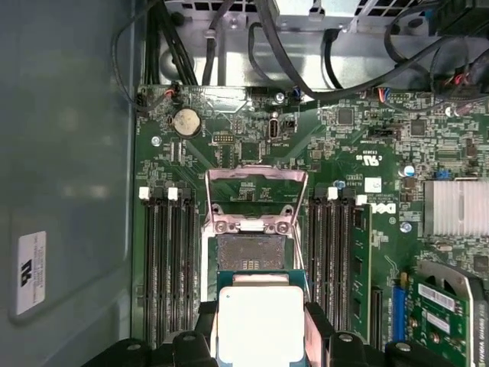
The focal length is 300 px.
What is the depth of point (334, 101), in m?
0.237
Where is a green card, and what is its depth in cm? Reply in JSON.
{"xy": [447, 322], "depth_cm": 17.9}
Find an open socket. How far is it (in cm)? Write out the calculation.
Position in the image: (248, 251)
Edges: (216, 252), (292, 250)
Size in pixels = sqrt((292 - 216)^2 + (252 - 250)^2) = 76 px
Actual size ≈ 5.8 cm
Depth = focal length * actual size / size in pixels = 300 * 5.8 / 76 = 22.9 cm
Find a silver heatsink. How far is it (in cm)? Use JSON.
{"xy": [458, 209], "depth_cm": 22.3}
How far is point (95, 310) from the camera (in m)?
0.179
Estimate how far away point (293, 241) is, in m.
0.232
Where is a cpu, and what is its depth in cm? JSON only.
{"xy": [260, 322], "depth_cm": 14.7}
